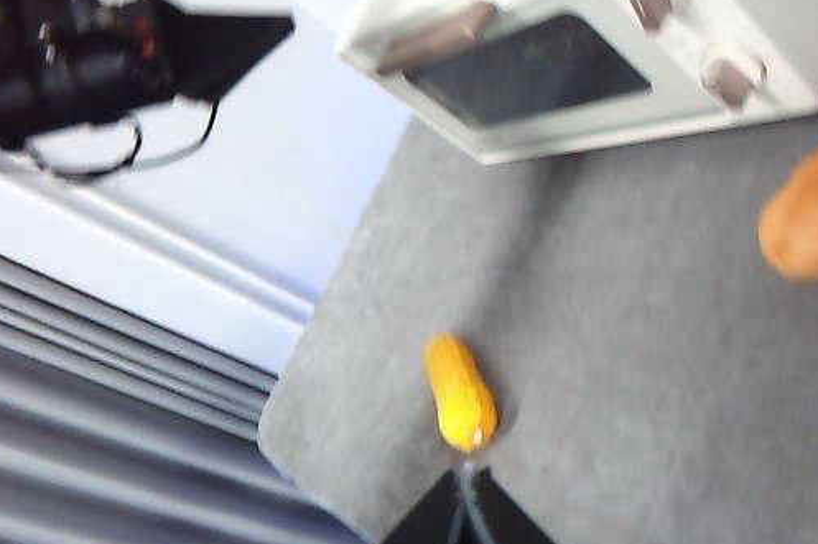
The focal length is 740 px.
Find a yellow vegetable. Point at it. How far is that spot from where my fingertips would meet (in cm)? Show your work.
Where the fingertips would meet: pixel (471, 485), depth ≈ 13.4 cm
Yellow vegetable: pixel (464, 401), depth ≈ 56.6 cm
Ahead = object depth − fingertip depth = 56.6 − 13.4 = 43.2 cm
Right of the fingertips ≈ -0.5 cm
Down from the fingertips ≈ 1.9 cm
Distance = √(ahead² + right² + down²) = √(43.2² + (-0.5)² + 1.9²) = 43.2 cm
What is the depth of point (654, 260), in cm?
52.9
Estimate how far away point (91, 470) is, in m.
1.433
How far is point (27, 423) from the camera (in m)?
1.357
